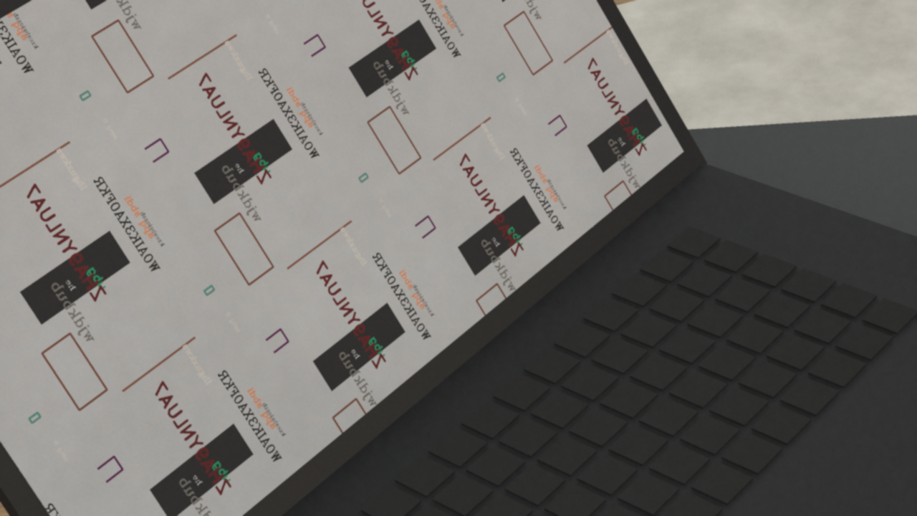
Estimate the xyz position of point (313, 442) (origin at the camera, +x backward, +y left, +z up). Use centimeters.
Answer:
(-77.9, 5.5, -7.0)

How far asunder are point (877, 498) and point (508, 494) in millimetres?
133

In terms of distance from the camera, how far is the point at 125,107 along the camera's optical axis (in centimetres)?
75.8

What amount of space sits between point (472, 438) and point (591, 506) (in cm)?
6.1

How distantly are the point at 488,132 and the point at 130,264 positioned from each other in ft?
0.573

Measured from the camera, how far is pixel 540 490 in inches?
29.83

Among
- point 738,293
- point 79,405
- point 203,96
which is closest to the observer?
point 79,405

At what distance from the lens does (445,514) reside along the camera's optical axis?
0.754m

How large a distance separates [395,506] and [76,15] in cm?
21.4

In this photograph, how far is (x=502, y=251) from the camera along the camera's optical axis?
0.844 meters

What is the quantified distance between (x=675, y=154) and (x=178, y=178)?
0.801ft

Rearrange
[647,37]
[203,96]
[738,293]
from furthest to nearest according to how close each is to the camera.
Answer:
1. [647,37]
2. [738,293]
3. [203,96]

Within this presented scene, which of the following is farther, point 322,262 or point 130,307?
point 322,262

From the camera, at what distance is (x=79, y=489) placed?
723 millimetres

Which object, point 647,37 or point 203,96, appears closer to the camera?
point 203,96

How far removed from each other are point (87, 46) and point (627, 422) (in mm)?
245

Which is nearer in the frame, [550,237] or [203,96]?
[203,96]

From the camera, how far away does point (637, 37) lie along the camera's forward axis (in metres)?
1.713

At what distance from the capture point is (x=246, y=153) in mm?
784

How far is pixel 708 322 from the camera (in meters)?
0.823

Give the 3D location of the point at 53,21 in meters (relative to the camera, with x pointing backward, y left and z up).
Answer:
(-0.747, 0.147, 0.085)

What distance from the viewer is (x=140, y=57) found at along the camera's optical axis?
76.5 cm

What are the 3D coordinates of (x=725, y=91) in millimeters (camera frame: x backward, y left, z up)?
(-1630, -211, 131)
